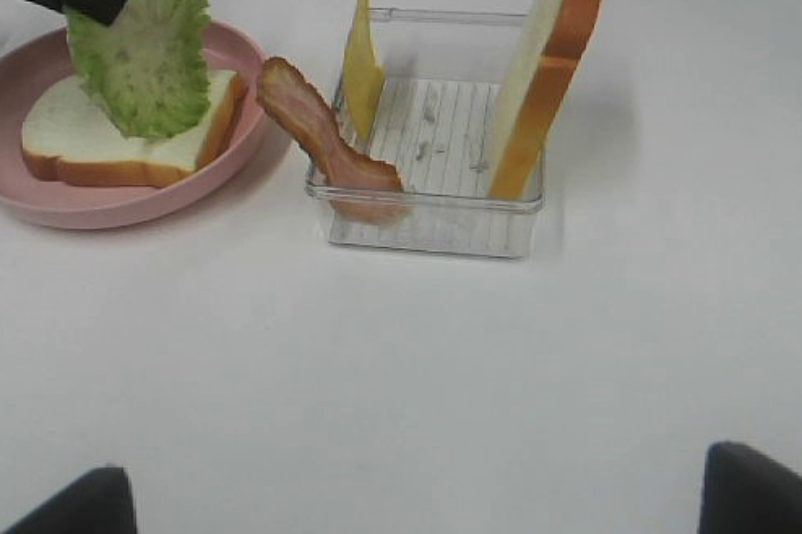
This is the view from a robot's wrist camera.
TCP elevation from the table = 23.6 cm
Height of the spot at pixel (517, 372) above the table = 0.0 cm
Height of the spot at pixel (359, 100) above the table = 2.6 cm
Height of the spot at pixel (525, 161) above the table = 4.7 cm
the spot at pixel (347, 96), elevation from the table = 3.9 cm
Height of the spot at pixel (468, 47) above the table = 2.1 cm
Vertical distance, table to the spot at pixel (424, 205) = 3.9 cm
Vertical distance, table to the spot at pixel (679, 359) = 0.0 cm
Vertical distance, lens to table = 34.8 cm
